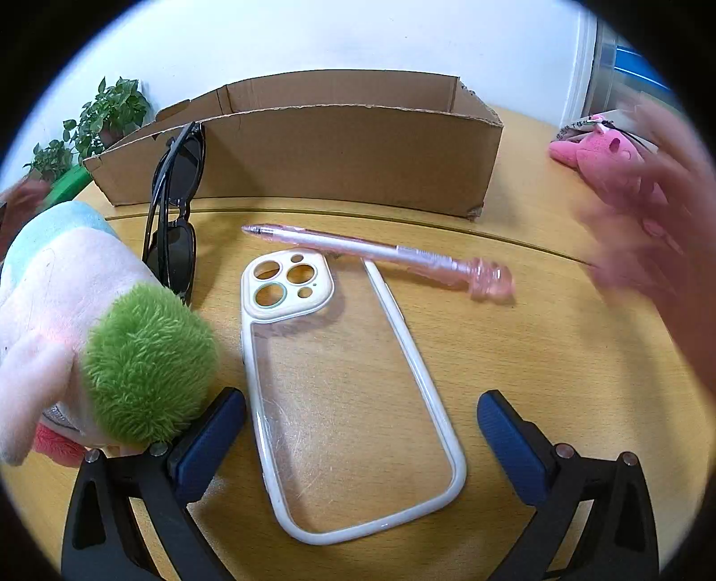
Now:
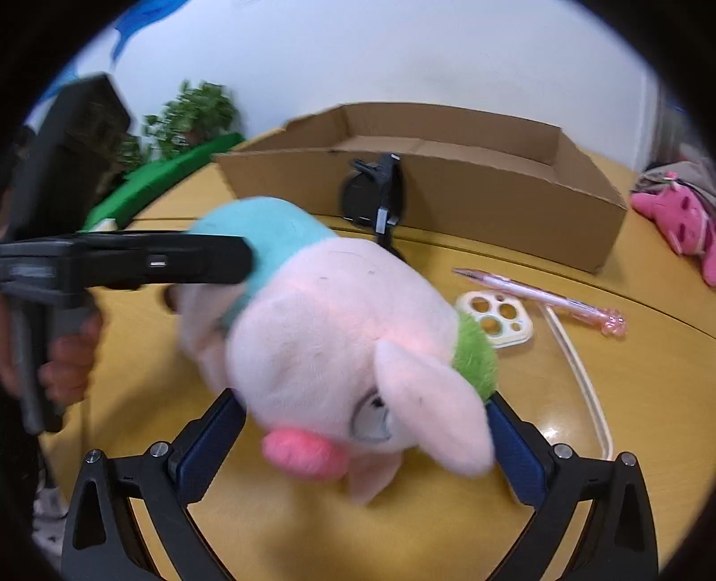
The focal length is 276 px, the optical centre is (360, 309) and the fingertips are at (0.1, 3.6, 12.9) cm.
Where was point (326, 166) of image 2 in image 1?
[156, 152]
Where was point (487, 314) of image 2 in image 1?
[270, 281]
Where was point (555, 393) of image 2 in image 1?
[369, 381]
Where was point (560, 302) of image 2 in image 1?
[385, 253]
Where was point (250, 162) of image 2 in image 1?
[104, 163]
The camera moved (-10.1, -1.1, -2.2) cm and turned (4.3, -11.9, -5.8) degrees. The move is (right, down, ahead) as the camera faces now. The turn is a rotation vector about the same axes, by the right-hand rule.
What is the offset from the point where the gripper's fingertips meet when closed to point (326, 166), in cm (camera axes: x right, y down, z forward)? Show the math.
Match in image 1: (156, 152)
Lens distortion: too large to triangulate
Estimated depth ~ 22.8 cm
Right of the camera ~ -3.1 cm
Down from the camera ~ -13.2 cm
Offset = (right, down, depth) - fingertips = (-3.1, -13.2, 22.8) - (0.1, 3.6, 12.9) = (-3.2, -16.8, 9.9) cm
Between the fingers? no
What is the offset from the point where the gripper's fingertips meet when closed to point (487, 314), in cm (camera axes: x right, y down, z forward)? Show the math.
Match in image 1: (270, 281)
Lens distortion: too large to triangulate
Estimated depth ~ 17.0 cm
Right of the camera ~ 8.5 cm
Down from the camera ~ 0.3 cm
Offset = (right, down, depth) - fingertips = (8.5, 0.3, 17.0) - (0.1, 3.6, 12.9) = (8.4, -3.3, 4.1) cm
Between the fingers? no
